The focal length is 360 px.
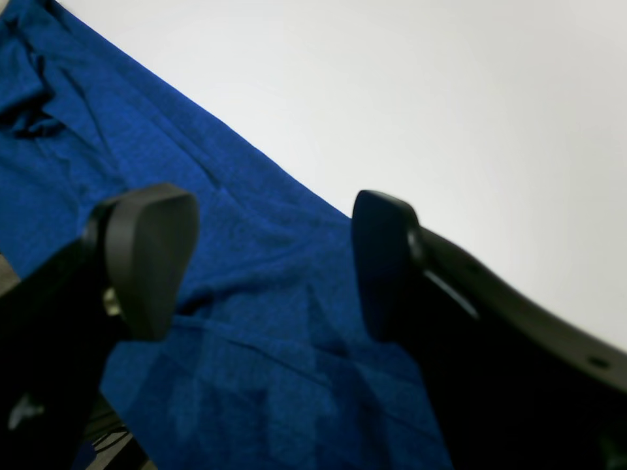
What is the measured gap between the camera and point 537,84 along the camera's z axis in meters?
0.235

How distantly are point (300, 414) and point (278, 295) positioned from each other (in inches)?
2.54

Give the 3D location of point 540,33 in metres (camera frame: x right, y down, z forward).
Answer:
(0.146, -0.130, 0.243)

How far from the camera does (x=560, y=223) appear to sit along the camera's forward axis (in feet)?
0.699

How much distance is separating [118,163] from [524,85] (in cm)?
27.3

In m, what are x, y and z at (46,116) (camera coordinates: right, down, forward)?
(-0.209, -0.093, 0.262)

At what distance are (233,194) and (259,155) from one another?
0.105 ft

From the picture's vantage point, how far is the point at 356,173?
0.229 m

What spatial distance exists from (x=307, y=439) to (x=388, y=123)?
7.59 inches

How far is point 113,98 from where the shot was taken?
0.259 m

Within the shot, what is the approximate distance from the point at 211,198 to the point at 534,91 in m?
0.213

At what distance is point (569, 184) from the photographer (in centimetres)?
21.8

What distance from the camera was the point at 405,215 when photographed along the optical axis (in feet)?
0.281

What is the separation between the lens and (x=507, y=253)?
0.211 metres

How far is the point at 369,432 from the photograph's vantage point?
187mm

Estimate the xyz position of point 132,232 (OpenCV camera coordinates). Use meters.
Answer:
(-0.039, 0.000, 0.074)

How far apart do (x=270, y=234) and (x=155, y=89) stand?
5.71 inches

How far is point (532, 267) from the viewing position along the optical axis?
20.8 centimetres
